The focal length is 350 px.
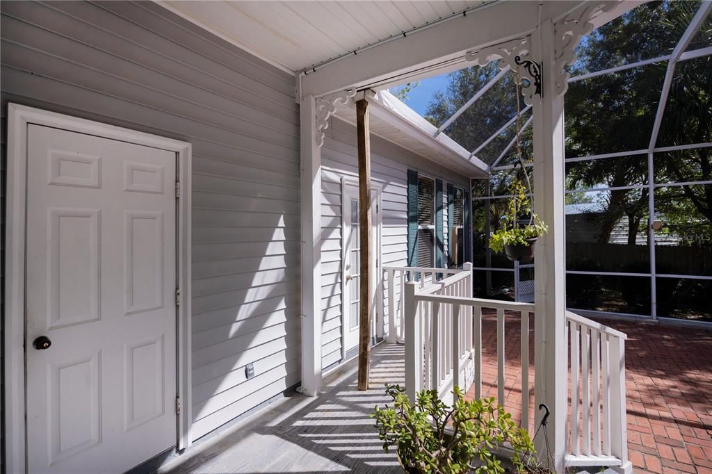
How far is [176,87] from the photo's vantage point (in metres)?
2.36

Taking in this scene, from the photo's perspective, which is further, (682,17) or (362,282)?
(682,17)

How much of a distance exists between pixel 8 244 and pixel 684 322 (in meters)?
8.37

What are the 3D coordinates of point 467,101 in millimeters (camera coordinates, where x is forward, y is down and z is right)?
(4336, -1699, 1395)

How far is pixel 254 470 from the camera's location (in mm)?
2199

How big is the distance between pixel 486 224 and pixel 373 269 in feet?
15.3

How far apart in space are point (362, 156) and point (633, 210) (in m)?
6.00

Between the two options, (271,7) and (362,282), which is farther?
(362,282)

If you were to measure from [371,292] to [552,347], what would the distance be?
264cm

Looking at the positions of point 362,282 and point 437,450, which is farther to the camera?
point 362,282

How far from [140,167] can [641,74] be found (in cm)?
640

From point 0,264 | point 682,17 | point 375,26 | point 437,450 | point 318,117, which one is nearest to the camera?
point 437,450

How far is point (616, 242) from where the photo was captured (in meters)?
6.59

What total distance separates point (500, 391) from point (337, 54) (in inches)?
115

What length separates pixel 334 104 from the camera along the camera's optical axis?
10.4 ft

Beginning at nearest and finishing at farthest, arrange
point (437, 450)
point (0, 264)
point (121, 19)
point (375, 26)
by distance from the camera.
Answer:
1. point (437, 450)
2. point (0, 264)
3. point (121, 19)
4. point (375, 26)

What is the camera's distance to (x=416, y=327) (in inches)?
103

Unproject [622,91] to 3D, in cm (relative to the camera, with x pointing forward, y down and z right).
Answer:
(542, -228, 417)

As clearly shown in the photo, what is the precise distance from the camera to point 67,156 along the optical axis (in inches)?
72.6

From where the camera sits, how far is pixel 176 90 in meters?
2.36

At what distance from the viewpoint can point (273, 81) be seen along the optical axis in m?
3.10

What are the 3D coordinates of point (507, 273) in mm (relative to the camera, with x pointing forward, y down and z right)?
(8008, 843, 3492)

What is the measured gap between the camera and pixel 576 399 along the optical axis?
2.23 metres
